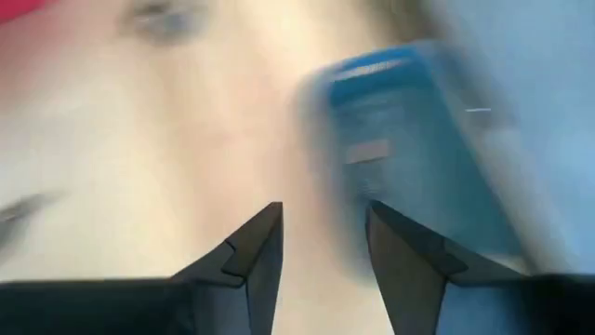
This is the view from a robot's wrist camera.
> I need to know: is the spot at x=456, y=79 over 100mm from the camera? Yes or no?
yes
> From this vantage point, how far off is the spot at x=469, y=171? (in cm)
23.6cm
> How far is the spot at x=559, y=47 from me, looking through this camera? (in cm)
23.9cm
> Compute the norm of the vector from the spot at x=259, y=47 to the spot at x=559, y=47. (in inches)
9.9in
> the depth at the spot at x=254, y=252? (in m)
0.066m
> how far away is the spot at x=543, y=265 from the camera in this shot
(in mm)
222mm
